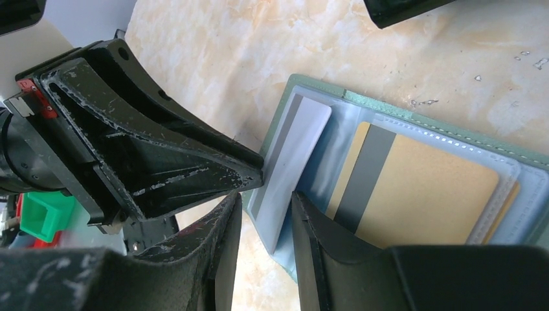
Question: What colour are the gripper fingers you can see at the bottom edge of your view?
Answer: The gripper fingers at the bottom are black.

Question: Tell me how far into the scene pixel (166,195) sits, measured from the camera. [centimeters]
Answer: around 18.3 centimeters

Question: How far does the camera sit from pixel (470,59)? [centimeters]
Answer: around 11.8 centimeters

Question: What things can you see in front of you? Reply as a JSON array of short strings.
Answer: ["black gripper fingers", "pale blue tray with a greenish rim", "tan flat-topped item with a dark grey stripe", "pale grey item with a darker stripe", "black jointed gripper-like part", "speckled tan surface", "green object", "red object"]

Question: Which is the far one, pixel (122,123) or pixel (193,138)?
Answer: pixel (193,138)

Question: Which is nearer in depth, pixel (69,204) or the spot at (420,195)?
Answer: the spot at (420,195)

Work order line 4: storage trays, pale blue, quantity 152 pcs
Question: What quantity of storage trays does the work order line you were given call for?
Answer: The work order line calls for 152 pcs.

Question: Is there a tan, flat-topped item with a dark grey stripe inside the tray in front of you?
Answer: Yes, there is.

